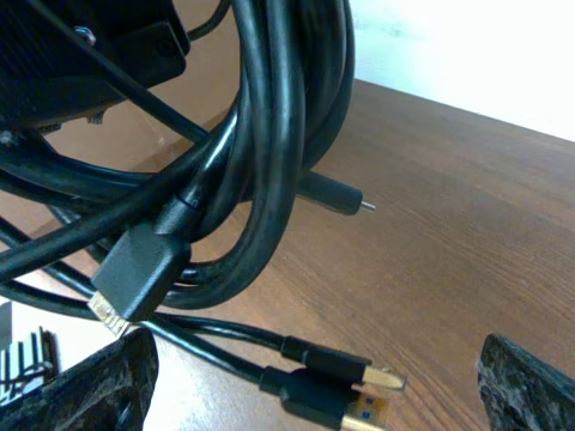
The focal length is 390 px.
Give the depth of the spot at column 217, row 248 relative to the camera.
It's roughly 62.0 cm from the lens.
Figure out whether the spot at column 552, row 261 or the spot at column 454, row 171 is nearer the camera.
Going with the spot at column 552, row 261.
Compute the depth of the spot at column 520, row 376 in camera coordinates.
That's 7.2 cm.
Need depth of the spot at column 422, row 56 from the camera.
Maybe 65.6 cm.
